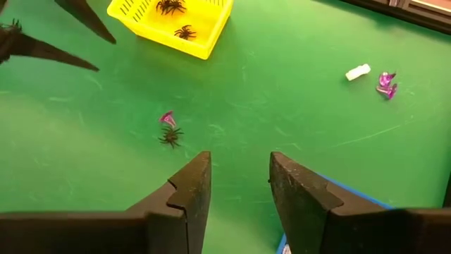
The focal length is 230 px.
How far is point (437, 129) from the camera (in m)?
0.298
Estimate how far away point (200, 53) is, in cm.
31.5
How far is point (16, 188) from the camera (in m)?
0.315
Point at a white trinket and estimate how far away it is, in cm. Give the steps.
Location: (358, 72)
Edges: (346, 77), (370, 66)
Size in the image = sqrt((370 - 346)**2 + (77 - 66)**2) = 26 px
Real size ~ 3.7 cm
Distance = focal length * real size / size in the image = 230 * 3.7 / 26 = 32.7 cm
